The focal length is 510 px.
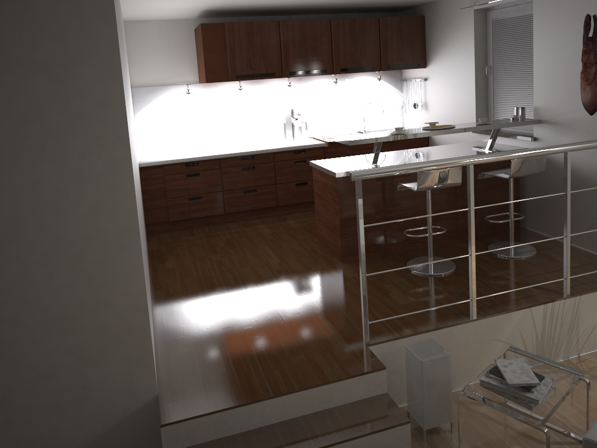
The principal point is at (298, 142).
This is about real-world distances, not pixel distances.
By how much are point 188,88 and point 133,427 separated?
141 inches

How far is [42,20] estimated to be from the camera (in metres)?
2.33

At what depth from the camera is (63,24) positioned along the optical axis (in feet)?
7.75

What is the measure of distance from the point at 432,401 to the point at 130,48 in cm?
475

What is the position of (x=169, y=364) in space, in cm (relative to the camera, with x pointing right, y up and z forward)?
(-75, -129, 297)

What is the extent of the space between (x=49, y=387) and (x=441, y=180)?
111 inches

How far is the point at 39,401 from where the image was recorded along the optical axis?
8.24 ft

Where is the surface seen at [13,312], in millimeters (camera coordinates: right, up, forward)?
(-1355, -812, 2430)

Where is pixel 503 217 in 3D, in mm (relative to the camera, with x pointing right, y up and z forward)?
(1935, -713, 4819)

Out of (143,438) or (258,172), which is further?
(258,172)

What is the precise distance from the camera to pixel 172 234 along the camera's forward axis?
549cm

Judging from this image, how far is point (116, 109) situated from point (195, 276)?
222 centimetres

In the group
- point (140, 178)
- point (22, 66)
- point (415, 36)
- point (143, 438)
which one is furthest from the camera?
point (415, 36)

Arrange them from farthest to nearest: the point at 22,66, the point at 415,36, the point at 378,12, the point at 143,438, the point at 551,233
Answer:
the point at 378,12 → the point at 415,36 → the point at 551,233 → the point at 143,438 → the point at 22,66

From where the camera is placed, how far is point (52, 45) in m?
2.36

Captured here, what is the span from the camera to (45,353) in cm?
249

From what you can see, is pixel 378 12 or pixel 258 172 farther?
pixel 378 12

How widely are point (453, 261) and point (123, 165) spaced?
2891 millimetres

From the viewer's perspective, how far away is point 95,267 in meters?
2.52

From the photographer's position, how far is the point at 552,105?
176 inches

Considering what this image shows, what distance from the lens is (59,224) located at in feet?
8.04

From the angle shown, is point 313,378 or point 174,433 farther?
point 313,378

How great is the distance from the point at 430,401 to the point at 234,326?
51.0 inches
